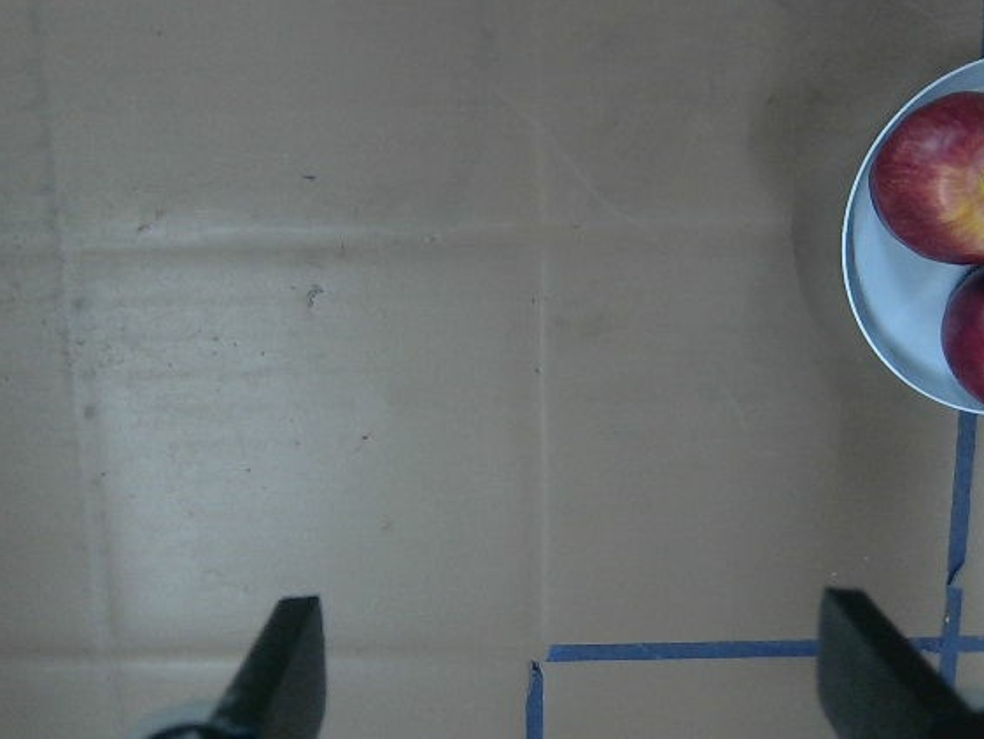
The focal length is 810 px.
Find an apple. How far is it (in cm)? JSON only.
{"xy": [967, 174], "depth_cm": 35.3}
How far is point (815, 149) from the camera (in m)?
0.42
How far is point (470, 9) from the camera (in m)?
0.41
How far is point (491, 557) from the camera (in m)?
0.45
